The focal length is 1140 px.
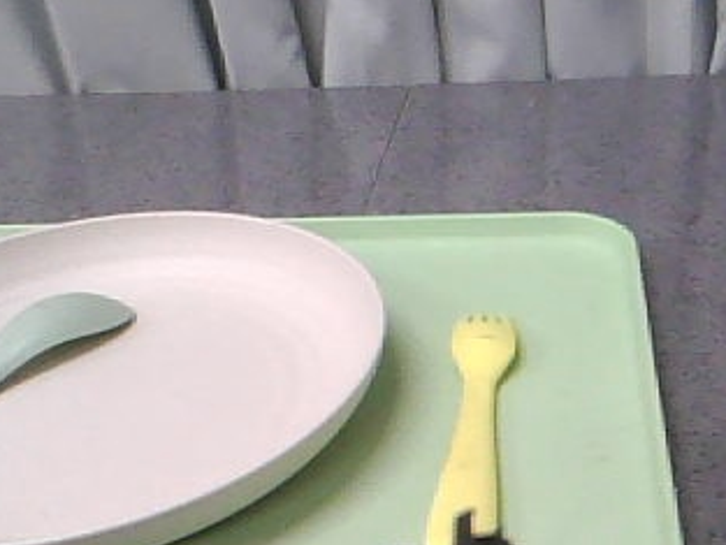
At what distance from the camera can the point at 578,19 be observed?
28.84 inches

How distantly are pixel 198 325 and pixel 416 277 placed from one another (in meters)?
0.099

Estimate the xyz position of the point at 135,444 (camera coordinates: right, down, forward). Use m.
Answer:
(-0.081, 0.062, 0.413)

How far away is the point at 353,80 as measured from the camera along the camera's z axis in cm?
77.3

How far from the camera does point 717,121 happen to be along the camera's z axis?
2.143ft

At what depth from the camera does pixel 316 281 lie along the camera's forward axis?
0.475 m

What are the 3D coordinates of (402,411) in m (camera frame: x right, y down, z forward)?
(0.015, 0.051, 0.418)

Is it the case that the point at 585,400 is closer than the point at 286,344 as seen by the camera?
Yes

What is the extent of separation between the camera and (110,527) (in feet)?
1.079

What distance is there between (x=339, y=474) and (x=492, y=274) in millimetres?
150

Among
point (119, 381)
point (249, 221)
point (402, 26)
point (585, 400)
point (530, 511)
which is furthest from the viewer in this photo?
point (402, 26)

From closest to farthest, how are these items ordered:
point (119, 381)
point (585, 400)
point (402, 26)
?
point (585, 400) → point (119, 381) → point (402, 26)

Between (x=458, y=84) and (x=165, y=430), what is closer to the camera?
(x=165, y=430)

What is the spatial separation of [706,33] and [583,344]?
36.3 centimetres

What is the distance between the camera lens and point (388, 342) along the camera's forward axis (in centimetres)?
46.4

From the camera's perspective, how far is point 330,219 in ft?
1.804

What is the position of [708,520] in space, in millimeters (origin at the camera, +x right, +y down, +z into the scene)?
(109, 78, 353)

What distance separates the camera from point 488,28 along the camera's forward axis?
0.743 meters

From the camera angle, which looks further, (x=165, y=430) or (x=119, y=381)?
(x=119, y=381)

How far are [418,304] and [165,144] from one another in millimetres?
268

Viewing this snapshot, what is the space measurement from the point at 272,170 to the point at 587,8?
23.8cm

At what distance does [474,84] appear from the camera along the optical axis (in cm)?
74.9

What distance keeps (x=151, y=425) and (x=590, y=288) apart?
19.3cm
